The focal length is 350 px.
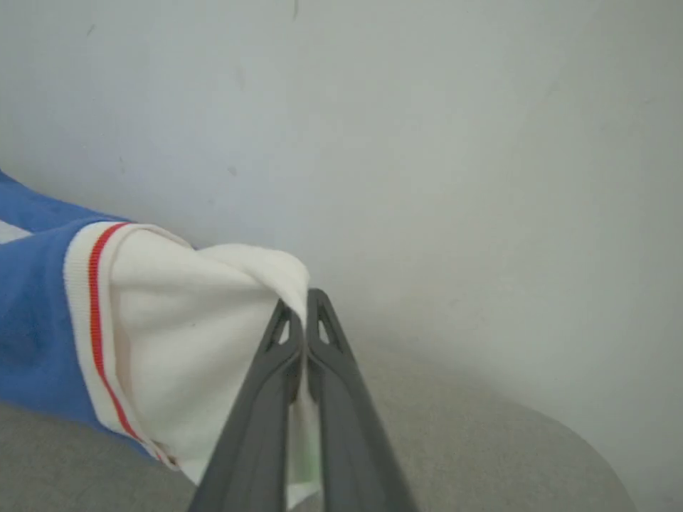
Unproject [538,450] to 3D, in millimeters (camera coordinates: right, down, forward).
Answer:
(163, 161, 302)

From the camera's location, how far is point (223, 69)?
29.5 centimetres

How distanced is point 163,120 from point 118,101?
4.8cm

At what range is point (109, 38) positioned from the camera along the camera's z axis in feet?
0.947

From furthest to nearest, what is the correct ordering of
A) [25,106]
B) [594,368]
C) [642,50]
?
1. [594,368]
2. [25,106]
3. [642,50]

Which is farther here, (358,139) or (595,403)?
(595,403)

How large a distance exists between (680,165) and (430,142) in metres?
0.197

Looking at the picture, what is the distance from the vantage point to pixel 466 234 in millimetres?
362

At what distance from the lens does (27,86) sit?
0.324 meters

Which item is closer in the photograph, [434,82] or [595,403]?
[434,82]

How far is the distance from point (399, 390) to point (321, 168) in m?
0.210

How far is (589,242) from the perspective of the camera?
34.7 centimetres

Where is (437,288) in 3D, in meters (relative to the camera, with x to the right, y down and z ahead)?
(0.107, 0.037, 0.408)

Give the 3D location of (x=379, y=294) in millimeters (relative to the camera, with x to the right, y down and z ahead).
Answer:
(45, 47, 427)

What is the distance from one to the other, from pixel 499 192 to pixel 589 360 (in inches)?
10.28

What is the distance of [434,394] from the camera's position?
11.79 inches

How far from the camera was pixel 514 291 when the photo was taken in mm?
395

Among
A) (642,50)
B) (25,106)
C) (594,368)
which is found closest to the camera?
(642,50)

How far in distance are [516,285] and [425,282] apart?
9.3cm

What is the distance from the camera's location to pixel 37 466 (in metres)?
0.150

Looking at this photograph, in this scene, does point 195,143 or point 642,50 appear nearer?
point 642,50

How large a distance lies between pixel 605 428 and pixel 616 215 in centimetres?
31.8

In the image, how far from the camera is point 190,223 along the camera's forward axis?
1.319ft
